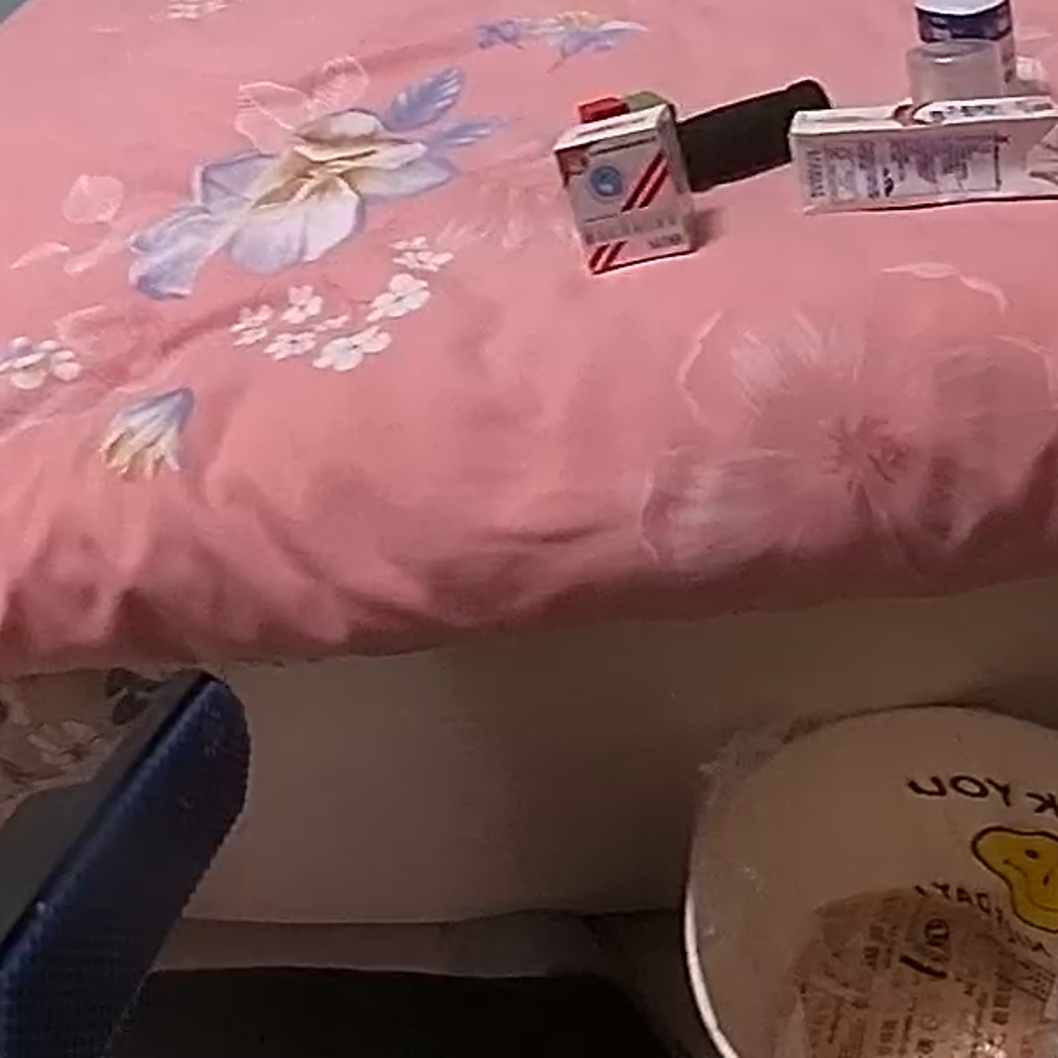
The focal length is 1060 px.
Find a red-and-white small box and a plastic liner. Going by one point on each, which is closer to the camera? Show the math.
Red-and-white small box: pixel (628, 198), depth ≈ 42.3 cm
Plastic liner: pixel (926, 942), depth ≈ 67.6 cm
Comparison: 42.3 < 67.6
Answer: red-and-white small box
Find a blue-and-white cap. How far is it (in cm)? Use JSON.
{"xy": [961, 18], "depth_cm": 49.4}
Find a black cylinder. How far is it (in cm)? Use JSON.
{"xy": [753, 129], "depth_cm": 50.2}
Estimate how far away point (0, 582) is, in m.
0.372
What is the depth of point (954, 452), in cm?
36.5
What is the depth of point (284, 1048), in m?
0.294
